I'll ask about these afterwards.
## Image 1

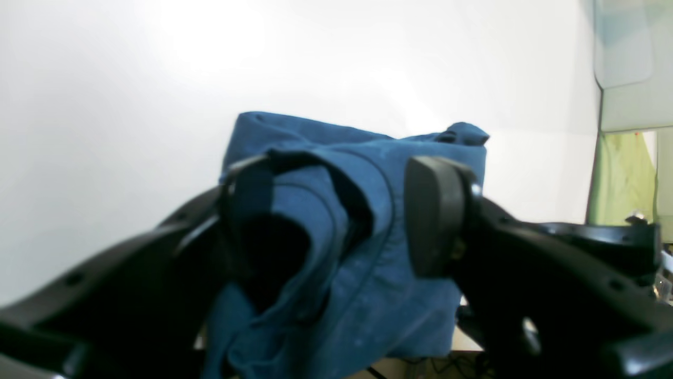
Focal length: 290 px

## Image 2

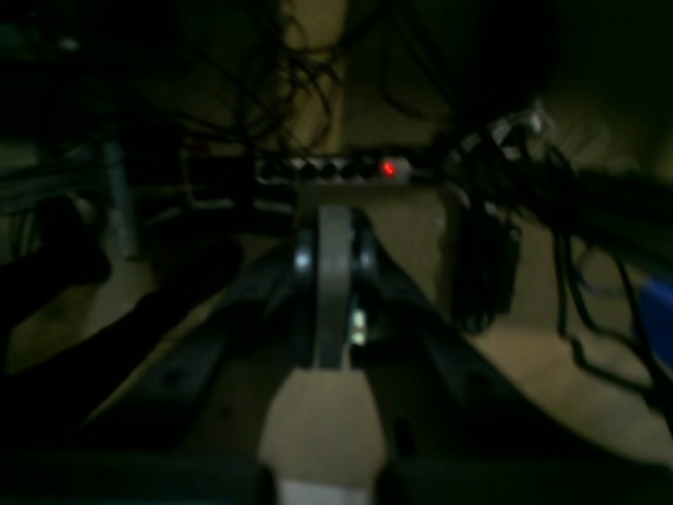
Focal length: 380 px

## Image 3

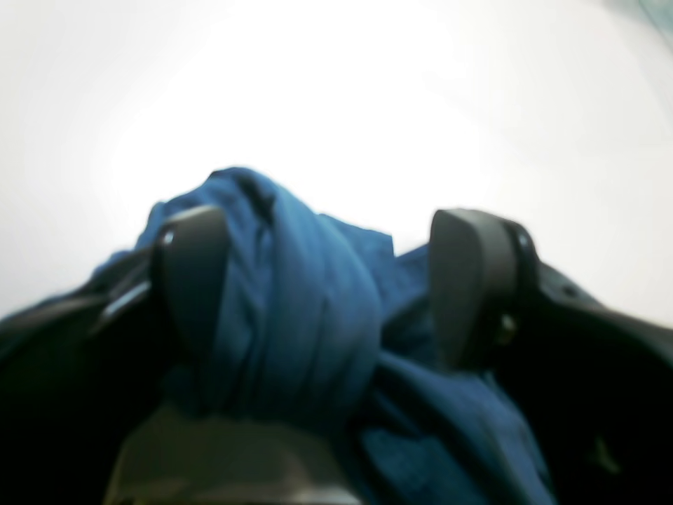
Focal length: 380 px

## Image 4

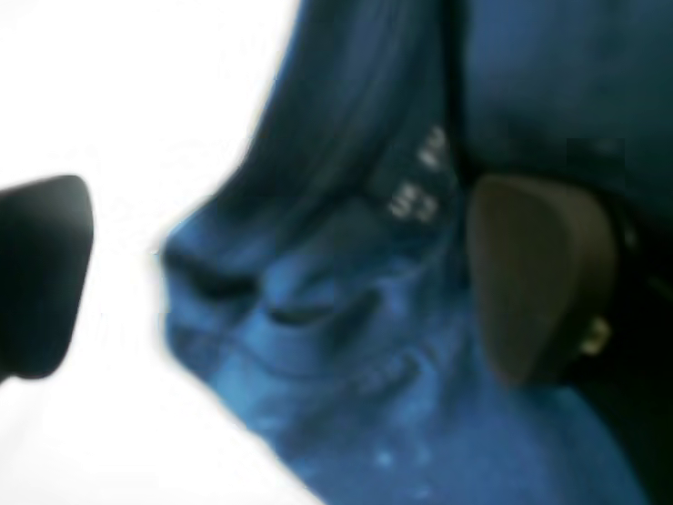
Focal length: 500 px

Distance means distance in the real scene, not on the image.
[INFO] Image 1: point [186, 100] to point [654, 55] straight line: 82.1 cm
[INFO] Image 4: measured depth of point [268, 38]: 17.3 cm
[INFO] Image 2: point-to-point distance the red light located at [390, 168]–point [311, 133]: 19.1 cm
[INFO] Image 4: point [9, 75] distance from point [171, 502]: 25.3 cm
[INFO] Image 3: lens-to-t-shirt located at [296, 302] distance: 14.9 cm
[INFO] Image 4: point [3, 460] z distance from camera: 34.3 cm
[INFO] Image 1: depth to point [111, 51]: 14.2 cm
